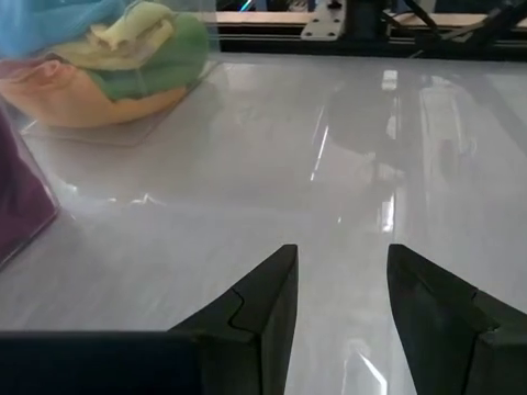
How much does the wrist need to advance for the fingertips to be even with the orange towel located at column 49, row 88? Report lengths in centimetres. 23.0 cm
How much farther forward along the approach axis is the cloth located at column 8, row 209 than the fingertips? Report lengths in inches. 5.0 in
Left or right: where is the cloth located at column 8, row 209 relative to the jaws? Left
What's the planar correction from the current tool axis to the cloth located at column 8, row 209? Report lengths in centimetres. 22.1 cm to the left; 3.2 cm down
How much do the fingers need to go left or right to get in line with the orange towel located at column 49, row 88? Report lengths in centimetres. 24.6 cm to the left
